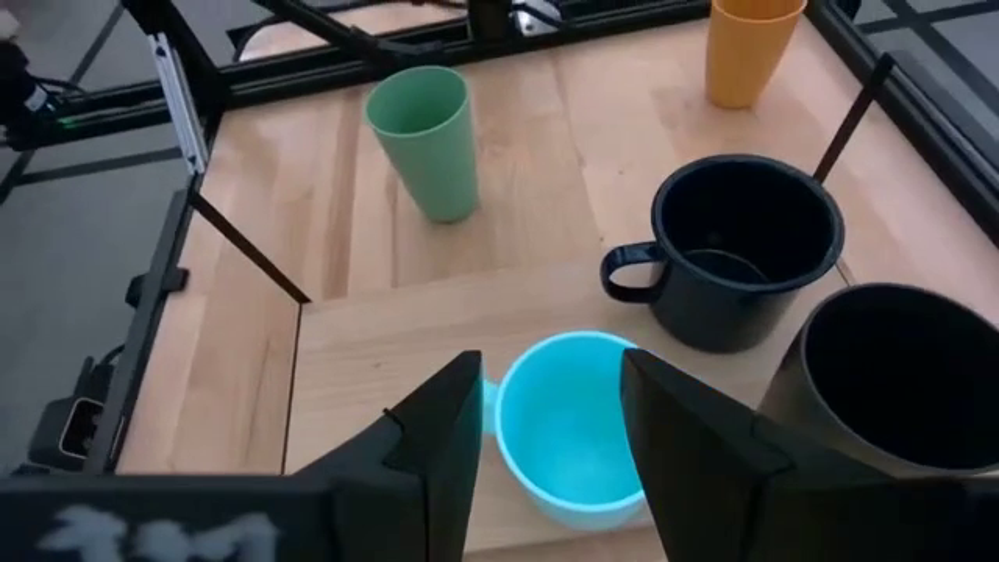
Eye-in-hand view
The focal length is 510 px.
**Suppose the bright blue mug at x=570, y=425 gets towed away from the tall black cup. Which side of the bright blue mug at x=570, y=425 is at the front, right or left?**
left

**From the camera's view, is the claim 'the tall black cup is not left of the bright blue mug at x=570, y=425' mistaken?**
no

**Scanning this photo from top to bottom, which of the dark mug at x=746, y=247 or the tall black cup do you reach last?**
the tall black cup

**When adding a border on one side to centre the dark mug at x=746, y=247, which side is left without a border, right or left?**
left

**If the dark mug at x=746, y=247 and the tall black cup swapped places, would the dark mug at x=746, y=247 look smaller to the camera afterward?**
no

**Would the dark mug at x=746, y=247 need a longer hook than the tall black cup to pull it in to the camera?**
yes

